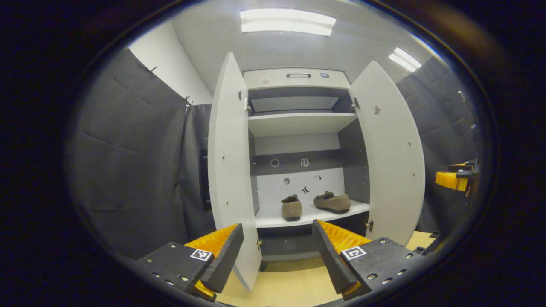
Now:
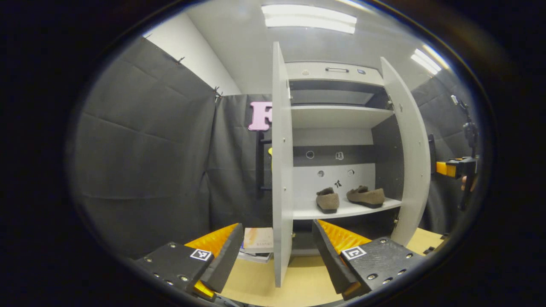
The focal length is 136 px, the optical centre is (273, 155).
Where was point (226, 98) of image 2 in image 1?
[195, 107]
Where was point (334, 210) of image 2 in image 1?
[297, 218]
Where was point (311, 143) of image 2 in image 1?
[276, 151]
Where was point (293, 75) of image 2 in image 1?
[253, 84]
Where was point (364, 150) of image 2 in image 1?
[330, 155]
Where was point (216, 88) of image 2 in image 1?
[186, 98]
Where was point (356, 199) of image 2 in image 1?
[322, 205]
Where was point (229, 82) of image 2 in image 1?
[202, 90]
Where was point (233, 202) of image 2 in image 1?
[206, 212]
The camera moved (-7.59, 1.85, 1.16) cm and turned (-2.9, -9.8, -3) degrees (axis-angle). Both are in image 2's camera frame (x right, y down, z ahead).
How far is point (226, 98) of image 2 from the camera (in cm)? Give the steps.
In image 1: (195, 107)
Lens distortion: too large to triangulate
Depth by eye ~ 123.3 cm
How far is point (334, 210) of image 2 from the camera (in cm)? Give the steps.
In image 1: (297, 218)
Lens distortion: too large to triangulate
Depth by eye ~ 44.4 cm
